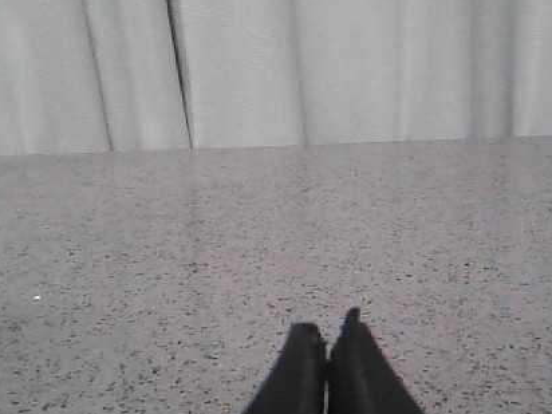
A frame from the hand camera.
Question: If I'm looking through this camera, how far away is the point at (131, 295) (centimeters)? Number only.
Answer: 36.1

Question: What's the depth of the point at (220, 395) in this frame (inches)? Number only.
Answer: 10.8

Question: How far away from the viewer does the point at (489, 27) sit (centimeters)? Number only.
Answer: 59.8

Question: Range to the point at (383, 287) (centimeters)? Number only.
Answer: 35.3

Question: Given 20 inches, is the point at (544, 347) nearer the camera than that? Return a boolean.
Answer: True

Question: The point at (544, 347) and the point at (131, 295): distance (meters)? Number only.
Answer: 0.209

